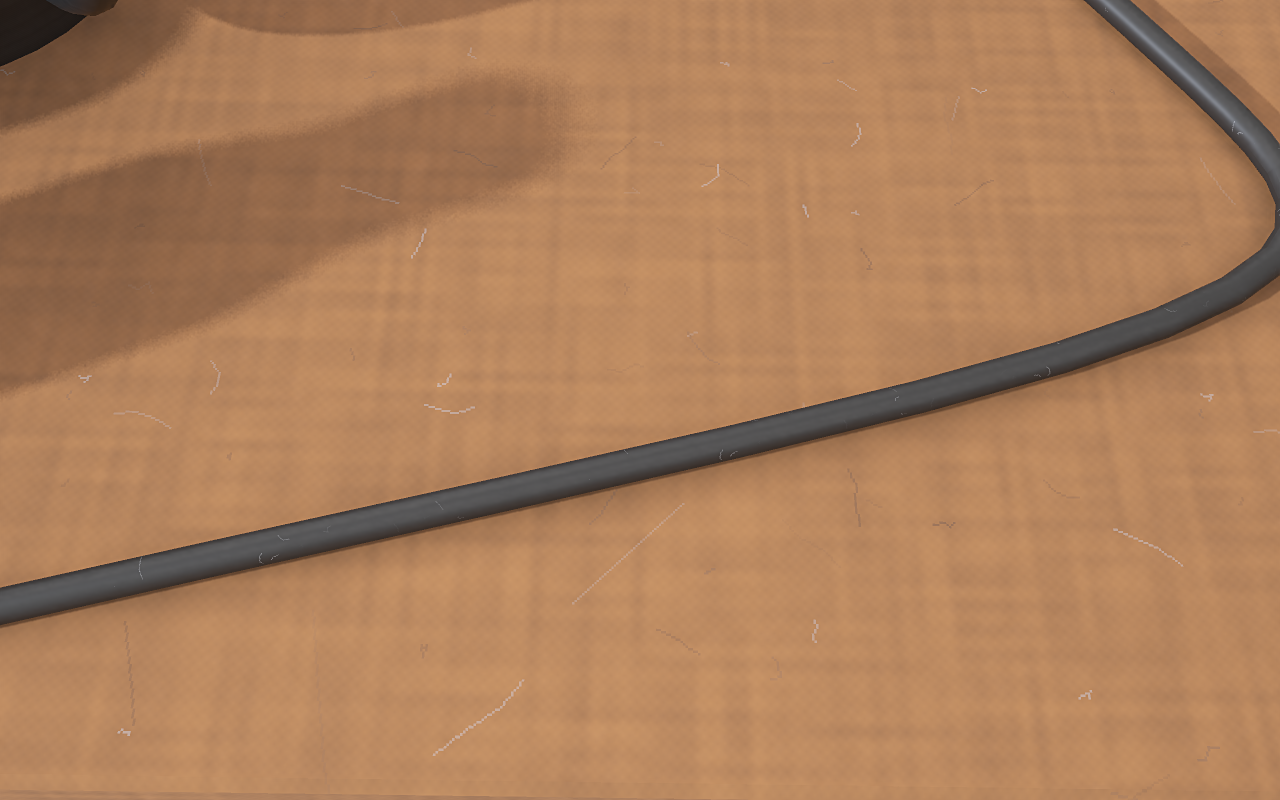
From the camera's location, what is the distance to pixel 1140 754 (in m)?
0.205

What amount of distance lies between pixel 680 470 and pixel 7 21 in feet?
0.571

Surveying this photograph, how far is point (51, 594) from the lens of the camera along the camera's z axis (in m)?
0.209

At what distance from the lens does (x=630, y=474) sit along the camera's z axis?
0.222 m

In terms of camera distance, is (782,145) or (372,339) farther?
(782,145)

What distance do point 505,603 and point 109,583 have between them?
66 mm

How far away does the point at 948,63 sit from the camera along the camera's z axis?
27.9 centimetres

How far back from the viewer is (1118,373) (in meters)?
0.240

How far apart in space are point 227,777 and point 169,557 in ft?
0.125

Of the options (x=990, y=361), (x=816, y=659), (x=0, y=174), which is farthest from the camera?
(x=0, y=174)

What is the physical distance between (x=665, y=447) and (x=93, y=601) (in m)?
0.100

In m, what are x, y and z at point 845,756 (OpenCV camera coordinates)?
(0.033, 0.058, 0.204)

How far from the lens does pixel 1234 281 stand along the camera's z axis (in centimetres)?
24.3

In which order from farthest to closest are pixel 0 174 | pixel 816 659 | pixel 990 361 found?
pixel 0 174 > pixel 990 361 > pixel 816 659

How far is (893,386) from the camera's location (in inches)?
9.11

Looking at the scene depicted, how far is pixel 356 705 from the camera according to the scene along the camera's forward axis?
206 mm

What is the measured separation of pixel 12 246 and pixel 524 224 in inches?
4.00

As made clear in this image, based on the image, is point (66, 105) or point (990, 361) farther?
point (66, 105)

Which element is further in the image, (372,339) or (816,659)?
(372,339)

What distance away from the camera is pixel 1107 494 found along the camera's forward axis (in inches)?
8.95

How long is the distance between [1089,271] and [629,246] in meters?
0.092

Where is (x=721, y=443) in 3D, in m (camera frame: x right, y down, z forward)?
(0.015, 0.008, 0.224)

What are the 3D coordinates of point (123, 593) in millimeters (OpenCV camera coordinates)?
(-87, 32, 211)
